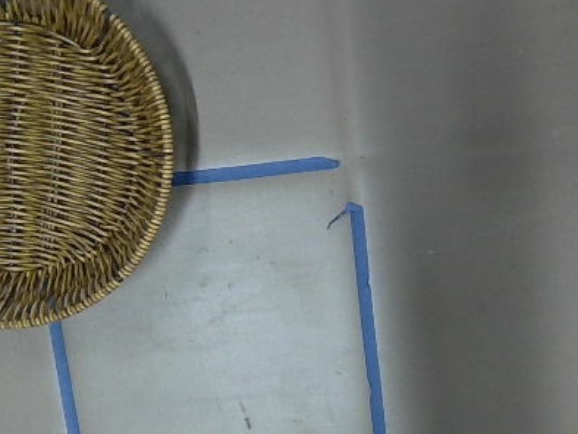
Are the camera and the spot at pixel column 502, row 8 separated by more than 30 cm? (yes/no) yes
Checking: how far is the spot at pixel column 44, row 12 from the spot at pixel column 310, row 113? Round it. 19 cm
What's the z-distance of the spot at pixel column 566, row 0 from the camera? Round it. 46 cm
